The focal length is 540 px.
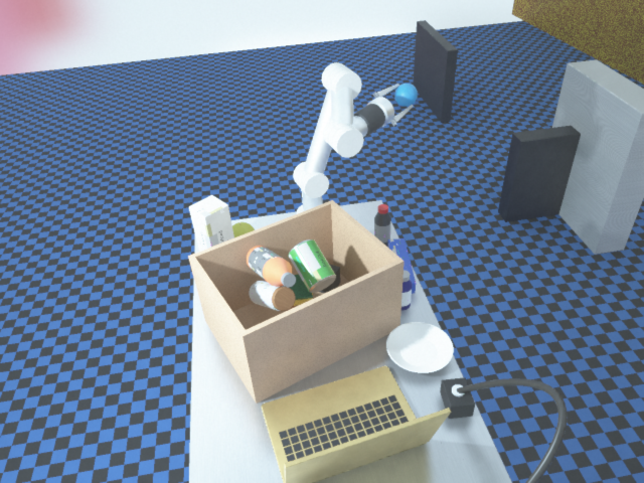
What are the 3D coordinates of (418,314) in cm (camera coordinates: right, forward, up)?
(24.6, 139.4, -18.7)

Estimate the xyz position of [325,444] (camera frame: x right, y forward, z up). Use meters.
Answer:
(0.007, 1.106, -0.412)

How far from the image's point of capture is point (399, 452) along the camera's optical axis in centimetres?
109.4

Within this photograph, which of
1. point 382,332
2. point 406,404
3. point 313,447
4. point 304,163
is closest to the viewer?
point 313,447

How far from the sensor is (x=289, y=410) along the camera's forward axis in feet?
3.853

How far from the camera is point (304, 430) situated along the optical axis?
113.3 centimetres

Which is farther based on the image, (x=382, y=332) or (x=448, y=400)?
(x=382, y=332)

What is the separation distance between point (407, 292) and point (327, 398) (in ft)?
1.134

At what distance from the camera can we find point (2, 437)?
211.2 cm

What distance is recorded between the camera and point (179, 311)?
2607mm

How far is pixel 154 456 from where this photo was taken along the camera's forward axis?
201.8 cm

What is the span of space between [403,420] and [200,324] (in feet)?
1.874

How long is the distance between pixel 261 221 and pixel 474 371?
113.9 cm

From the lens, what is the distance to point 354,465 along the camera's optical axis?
3.447 ft

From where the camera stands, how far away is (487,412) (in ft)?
6.883

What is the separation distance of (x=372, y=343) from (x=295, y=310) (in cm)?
29.3

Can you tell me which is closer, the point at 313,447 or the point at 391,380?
the point at 313,447

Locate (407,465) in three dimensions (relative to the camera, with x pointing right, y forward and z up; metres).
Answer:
(0.168, 1.076, -0.442)

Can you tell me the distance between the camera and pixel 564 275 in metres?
2.678

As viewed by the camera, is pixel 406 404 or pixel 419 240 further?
pixel 419 240

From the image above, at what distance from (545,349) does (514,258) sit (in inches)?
23.85

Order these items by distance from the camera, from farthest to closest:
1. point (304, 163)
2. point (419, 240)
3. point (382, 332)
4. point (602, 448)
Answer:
1. point (419, 240)
2. point (602, 448)
3. point (304, 163)
4. point (382, 332)

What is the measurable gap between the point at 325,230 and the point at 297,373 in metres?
0.404
